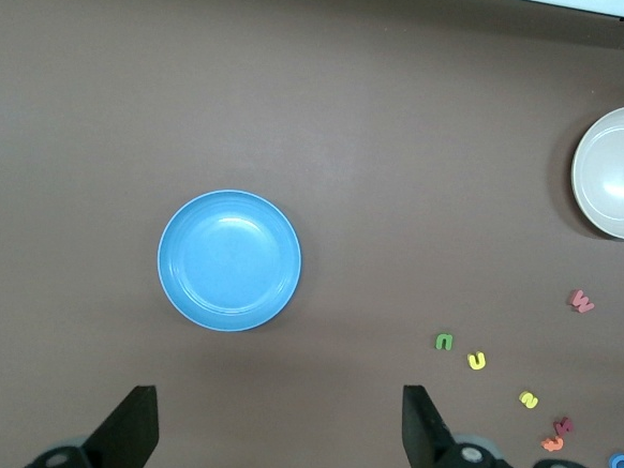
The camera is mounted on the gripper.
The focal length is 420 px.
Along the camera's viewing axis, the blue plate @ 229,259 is 0.595 m out.
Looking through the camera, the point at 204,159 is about 0.592 m away.
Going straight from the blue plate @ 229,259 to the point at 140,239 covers 0.130 m.
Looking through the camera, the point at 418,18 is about 0.603 m away.
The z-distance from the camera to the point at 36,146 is 0.575 m.
